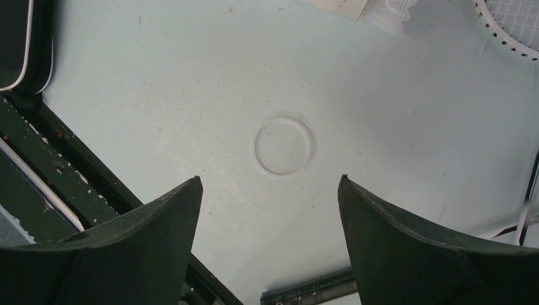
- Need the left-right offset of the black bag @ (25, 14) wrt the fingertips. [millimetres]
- That's 290mm to the left.
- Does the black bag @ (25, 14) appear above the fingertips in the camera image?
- Yes.
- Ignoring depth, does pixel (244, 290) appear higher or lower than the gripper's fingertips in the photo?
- Pixel (244, 290) is lower in the photo.
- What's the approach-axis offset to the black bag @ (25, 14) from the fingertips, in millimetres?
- Approximately 250mm.
